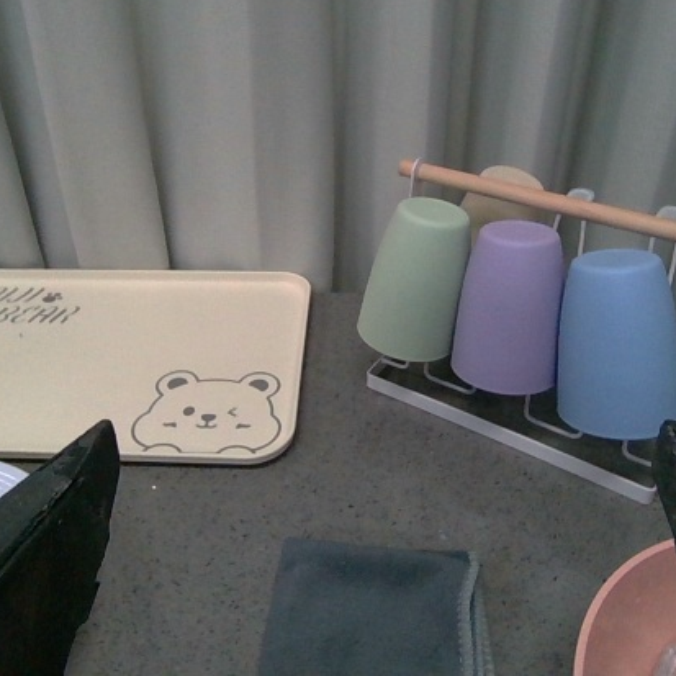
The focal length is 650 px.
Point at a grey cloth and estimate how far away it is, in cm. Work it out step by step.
Location: (357, 609)
Opposite edges: (270, 607), (482, 607)
Span in pixels = 482 - 270 = 212 px
Actual span ≈ 11.8 cm
Distance = focal length × actual span / span in pixels = 650 × 11.8 / 212 = 36.2 cm
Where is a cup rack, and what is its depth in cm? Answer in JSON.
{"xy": [527, 426], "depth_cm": 49.0}
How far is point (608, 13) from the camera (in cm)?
58.5
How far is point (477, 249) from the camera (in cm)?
44.0
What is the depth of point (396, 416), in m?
0.515
